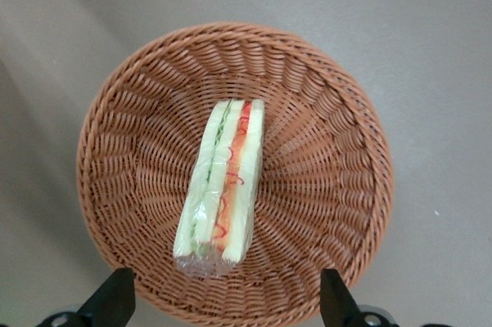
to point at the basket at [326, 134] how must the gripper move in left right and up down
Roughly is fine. right by 3 inches, up by 2 inches
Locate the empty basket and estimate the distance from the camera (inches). not in the image
